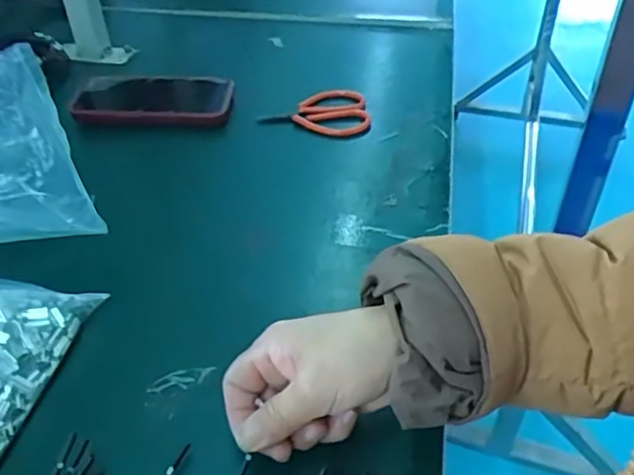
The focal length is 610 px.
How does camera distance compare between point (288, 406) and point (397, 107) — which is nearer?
point (288, 406)

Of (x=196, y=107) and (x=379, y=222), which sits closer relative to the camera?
(x=379, y=222)

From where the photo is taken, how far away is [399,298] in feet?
1.045

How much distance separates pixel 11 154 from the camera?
568 millimetres

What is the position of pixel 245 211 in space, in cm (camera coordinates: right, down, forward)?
(-6.3, -2.3, 54.4)

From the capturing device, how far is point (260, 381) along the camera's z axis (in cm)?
36.1

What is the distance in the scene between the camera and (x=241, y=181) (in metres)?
0.577

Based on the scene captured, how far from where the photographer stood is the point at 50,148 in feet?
1.883

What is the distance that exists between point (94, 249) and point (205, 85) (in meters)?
0.261

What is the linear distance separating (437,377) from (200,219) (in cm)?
29.1

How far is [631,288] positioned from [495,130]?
1604 millimetres

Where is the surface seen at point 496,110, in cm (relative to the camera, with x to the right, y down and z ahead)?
(55.1, -38.9, 188.6)

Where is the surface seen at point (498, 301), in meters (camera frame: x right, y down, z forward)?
(0.093, 0.033, 0.316)

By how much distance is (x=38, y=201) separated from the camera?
0.535 meters

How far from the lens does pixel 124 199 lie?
55.3 cm

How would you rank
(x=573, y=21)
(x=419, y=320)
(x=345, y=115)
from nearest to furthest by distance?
(x=419, y=320)
(x=345, y=115)
(x=573, y=21)

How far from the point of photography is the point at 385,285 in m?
0.327

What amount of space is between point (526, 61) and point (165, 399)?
165.6cm

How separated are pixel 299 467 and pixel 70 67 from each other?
0.590 meters

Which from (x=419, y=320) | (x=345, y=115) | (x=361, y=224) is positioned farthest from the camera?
(x=345, y=115)

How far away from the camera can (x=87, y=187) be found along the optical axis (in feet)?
1.810

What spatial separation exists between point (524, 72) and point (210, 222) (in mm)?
1521
